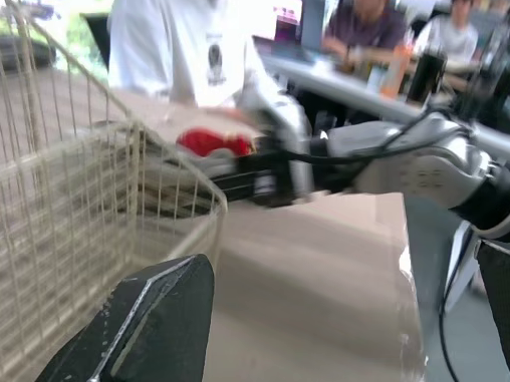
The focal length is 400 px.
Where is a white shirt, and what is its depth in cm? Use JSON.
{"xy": [181, 49], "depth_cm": 92.5}
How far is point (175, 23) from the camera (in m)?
0.895
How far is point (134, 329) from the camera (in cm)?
6.2
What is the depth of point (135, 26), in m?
0.868
